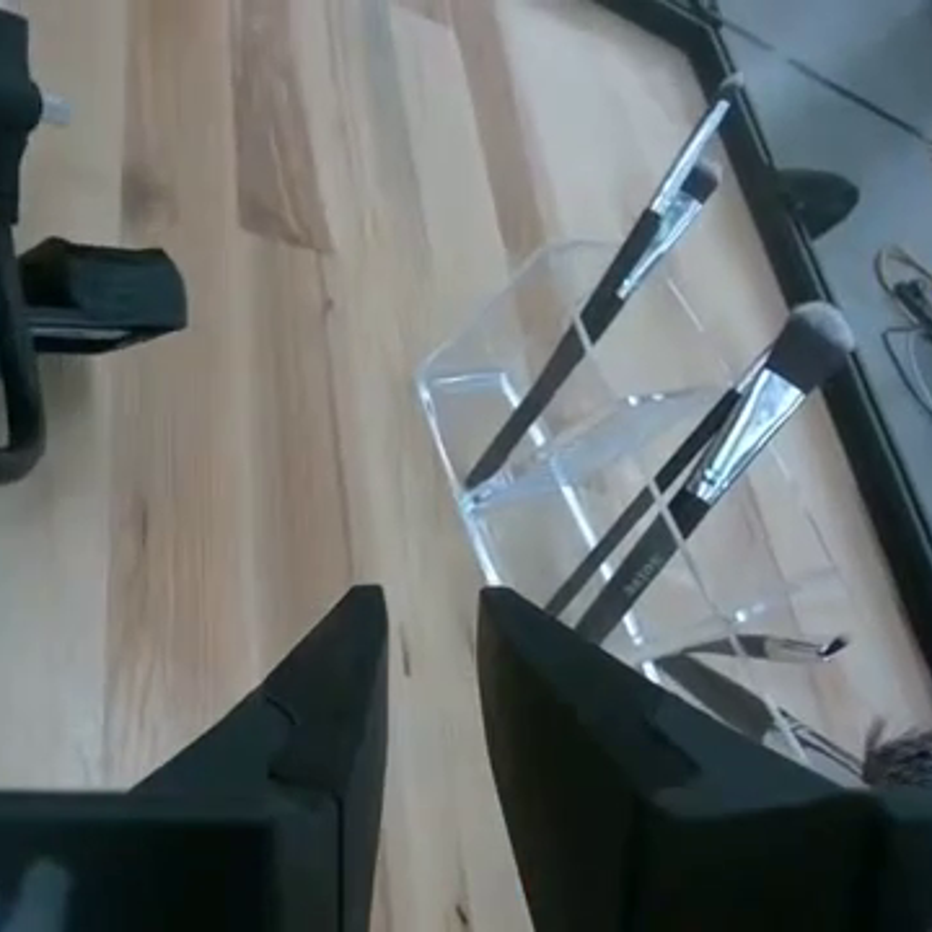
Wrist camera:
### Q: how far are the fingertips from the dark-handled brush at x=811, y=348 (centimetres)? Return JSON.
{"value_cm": 19.8}

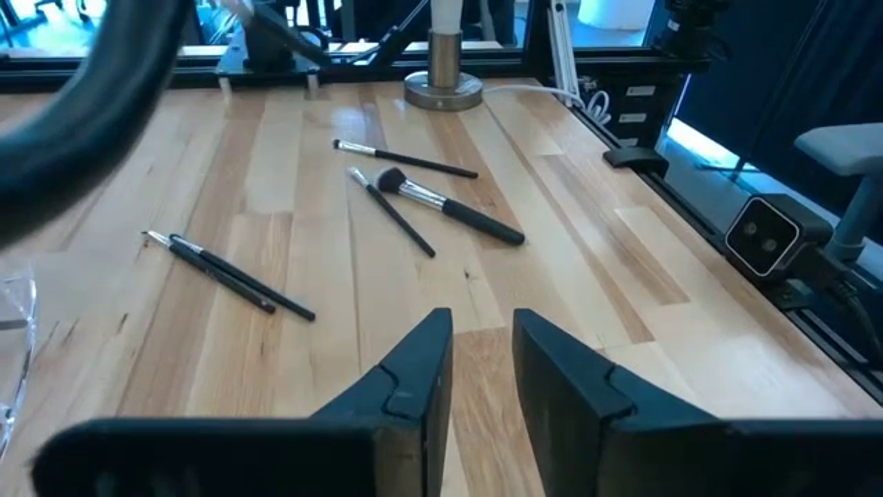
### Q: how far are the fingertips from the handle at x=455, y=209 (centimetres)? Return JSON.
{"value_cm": 25.1}

